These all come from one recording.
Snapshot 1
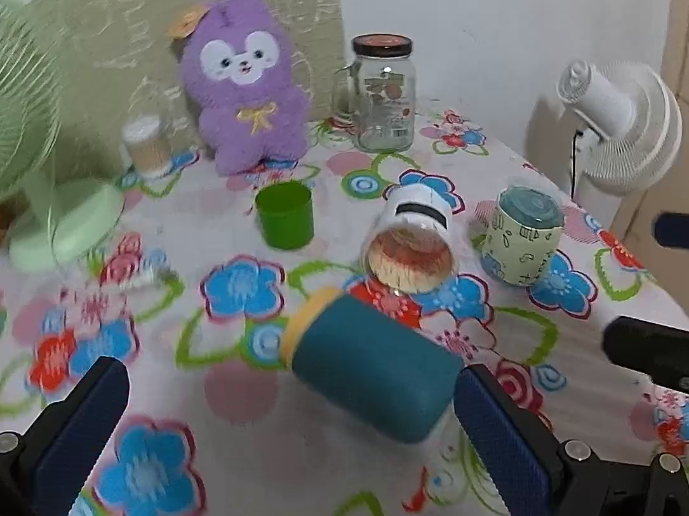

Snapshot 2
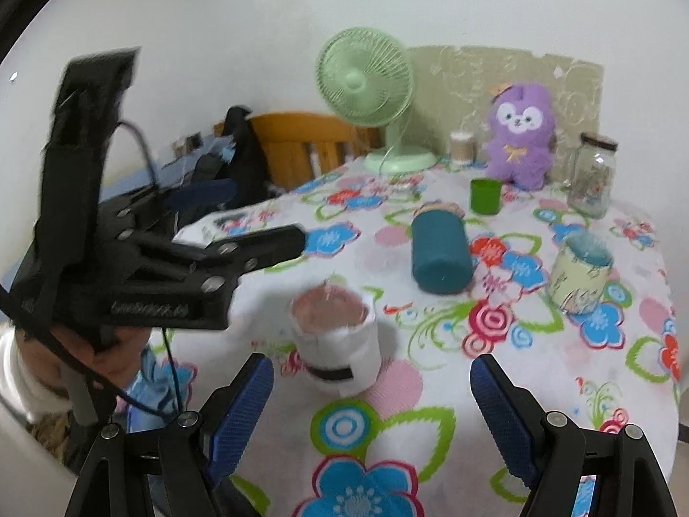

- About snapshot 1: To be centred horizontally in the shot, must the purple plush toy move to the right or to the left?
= right
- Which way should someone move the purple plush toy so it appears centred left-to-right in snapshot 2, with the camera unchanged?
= left
